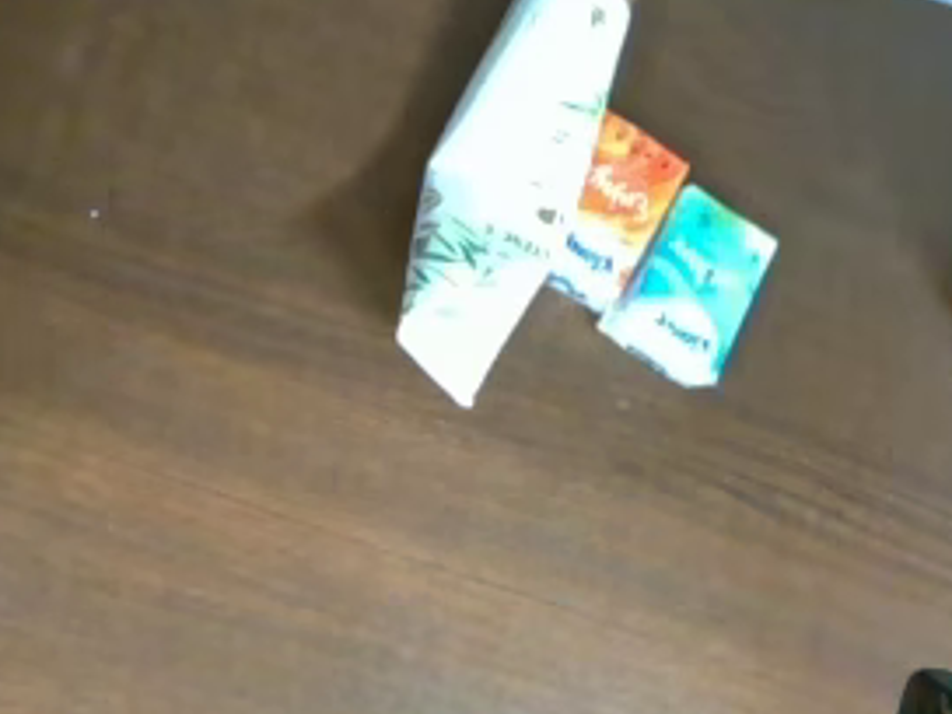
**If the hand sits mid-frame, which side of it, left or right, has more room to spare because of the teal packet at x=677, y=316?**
Left

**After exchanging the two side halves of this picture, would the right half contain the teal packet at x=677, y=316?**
No

